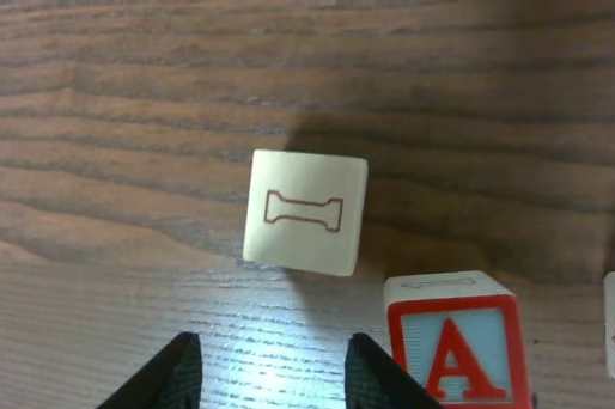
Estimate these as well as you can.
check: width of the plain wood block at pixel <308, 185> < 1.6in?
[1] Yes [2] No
[1]

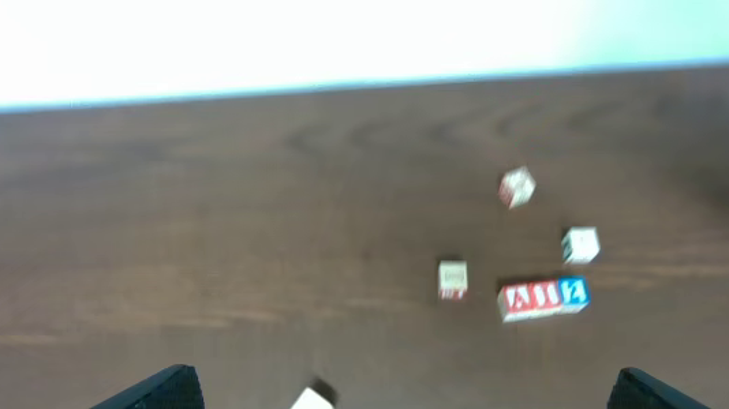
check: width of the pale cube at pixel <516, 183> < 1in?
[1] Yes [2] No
[2]

